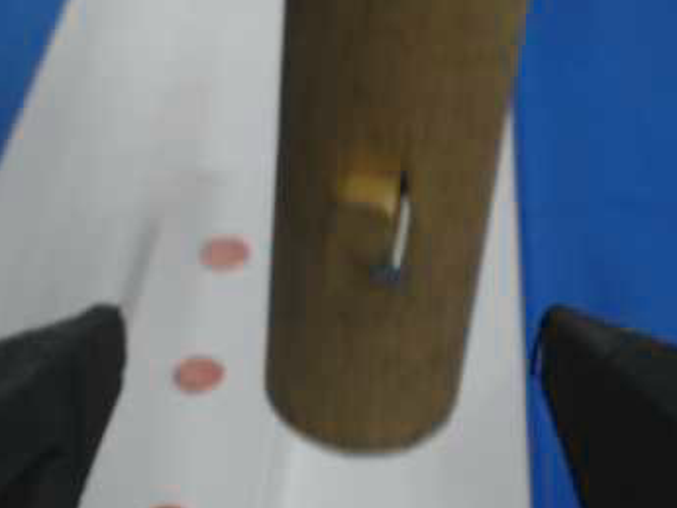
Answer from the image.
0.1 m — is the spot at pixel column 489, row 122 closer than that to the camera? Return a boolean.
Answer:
False
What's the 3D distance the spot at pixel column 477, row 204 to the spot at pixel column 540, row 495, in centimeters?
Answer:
19.0
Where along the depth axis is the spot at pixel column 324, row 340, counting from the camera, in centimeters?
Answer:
24.8
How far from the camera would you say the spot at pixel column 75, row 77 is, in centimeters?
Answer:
59.1
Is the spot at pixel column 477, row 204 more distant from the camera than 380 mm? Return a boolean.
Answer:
False
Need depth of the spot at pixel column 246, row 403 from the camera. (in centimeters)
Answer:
40.9
